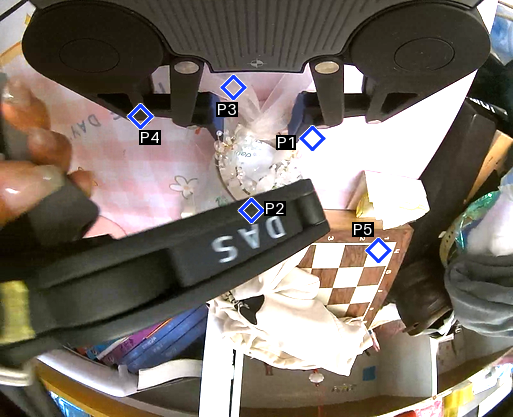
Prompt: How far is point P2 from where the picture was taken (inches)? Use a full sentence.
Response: The camera is separated from point P2 by 2.4 inches.

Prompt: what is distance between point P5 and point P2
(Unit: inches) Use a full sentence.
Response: Point P5 and point P2 are 9.0 inches apart.

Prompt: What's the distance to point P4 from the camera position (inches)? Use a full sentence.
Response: Point P4 appears at a camera distance of 3.4 inches.

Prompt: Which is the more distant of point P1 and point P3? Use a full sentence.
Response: Of point P1 and point P3, the more remote from the camera is point P1.

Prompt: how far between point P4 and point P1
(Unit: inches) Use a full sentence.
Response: The straight-line distance between point P4 and point P1 is 5.8 inches.

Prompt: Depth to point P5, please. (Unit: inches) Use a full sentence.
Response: The estimated depth of point P5 from the camera is 9.3 inches.

